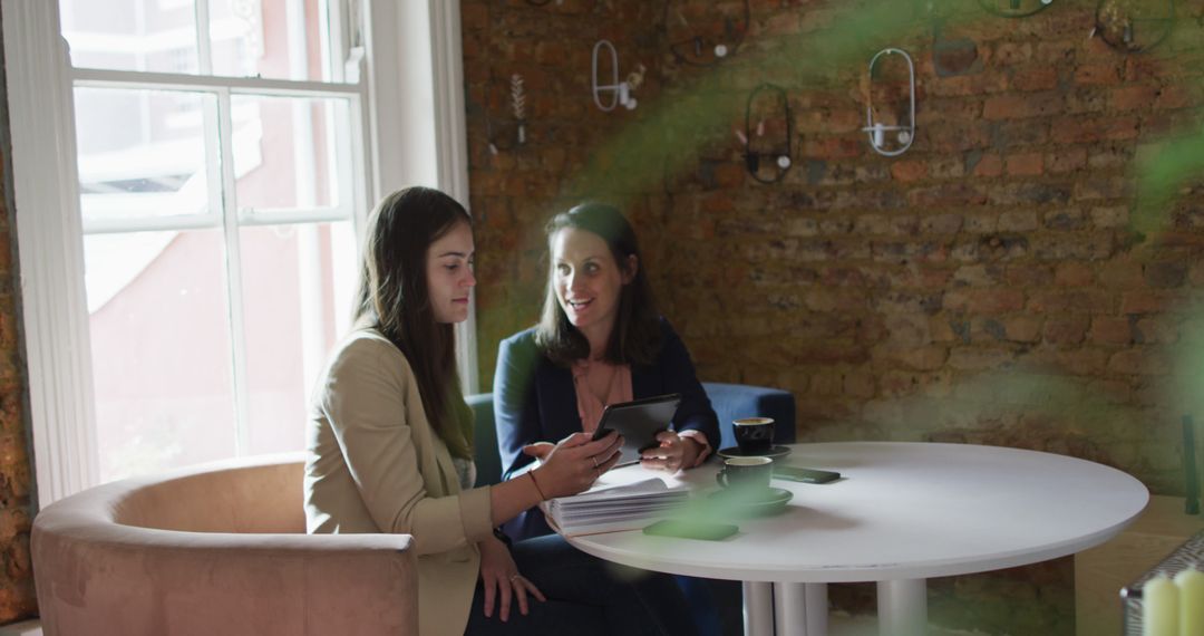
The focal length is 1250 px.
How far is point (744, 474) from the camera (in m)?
2.19
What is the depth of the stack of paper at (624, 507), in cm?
209.4
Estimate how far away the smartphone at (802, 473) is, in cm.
237.1
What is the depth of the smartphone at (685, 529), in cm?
201.2
